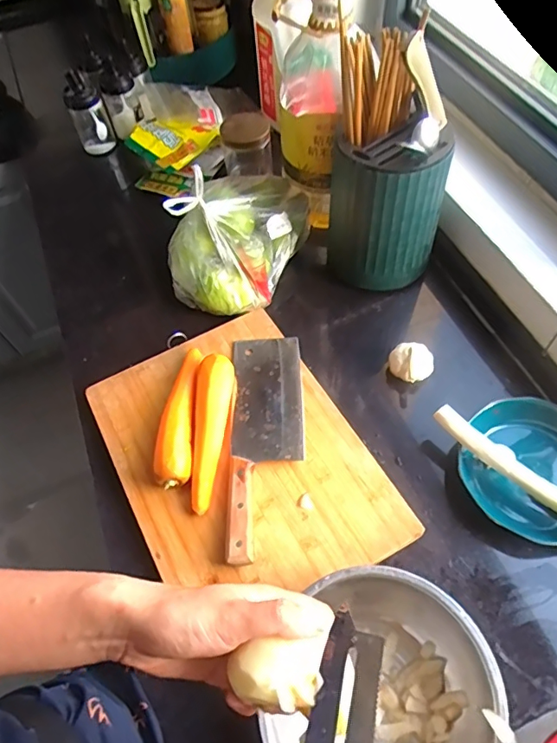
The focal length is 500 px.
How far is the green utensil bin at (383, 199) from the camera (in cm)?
68.9
